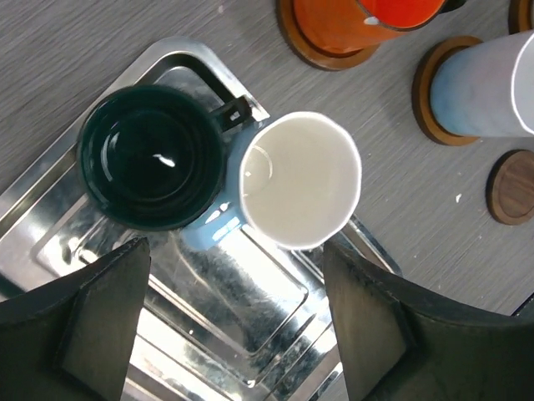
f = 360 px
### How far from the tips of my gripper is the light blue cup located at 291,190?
Approx. 11.8 centimetres

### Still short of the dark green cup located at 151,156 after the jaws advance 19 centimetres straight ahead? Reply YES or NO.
NO

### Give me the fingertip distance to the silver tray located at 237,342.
Approx. 23.1 centimetres

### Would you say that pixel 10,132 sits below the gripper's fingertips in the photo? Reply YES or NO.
NO

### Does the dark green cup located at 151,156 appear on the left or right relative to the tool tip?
Left

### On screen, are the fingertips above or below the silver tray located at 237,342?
Above

